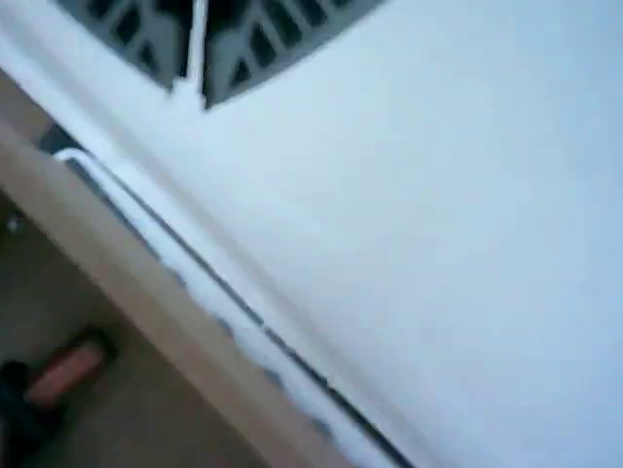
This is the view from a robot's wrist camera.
**Question:** Guess how far the spot at pixel [523, 432] is from the lens. Tell me briefly.
**Answer:** Looks like 257 mm.

**Question:** What depth does the camera see the spot at pixel [170, 148] at? Tell me briefly.
**Answer:** Around 229 mm.

**Question:** The spot at pixel [523, 410] is less than 180 mm from camera, true? (yes/no)
**Answer:** No.

